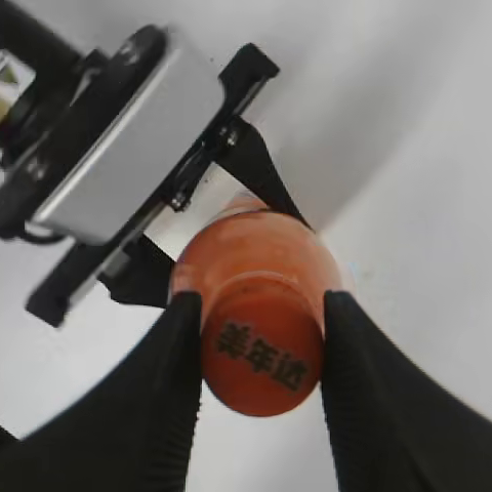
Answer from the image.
The z-distance from the camera to the cap near x=260, y=353 is 112 millimetres.
